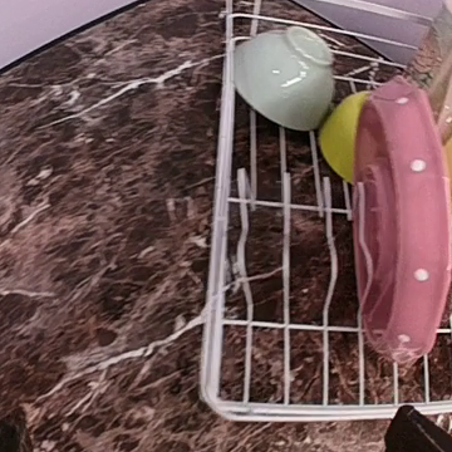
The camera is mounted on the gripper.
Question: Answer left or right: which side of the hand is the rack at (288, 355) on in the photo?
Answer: right

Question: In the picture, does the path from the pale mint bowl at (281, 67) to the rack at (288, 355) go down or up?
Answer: down

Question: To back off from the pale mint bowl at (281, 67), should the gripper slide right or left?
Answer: left

